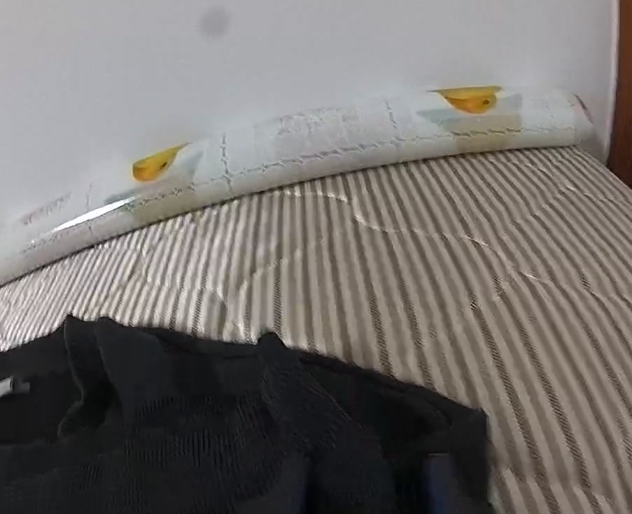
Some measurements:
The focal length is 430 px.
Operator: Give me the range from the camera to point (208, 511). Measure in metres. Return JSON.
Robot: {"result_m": 0.124}
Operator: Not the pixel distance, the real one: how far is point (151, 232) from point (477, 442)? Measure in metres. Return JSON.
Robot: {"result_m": 0.279}
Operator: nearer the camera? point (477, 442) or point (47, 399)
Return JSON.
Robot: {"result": "point (477, 442)"}
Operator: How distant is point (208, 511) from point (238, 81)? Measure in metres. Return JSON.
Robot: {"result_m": 0.306}
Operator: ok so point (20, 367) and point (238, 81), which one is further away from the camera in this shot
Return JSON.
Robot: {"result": "point (238, 81)"}
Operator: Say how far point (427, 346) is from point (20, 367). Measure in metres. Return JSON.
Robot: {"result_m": 0.230}
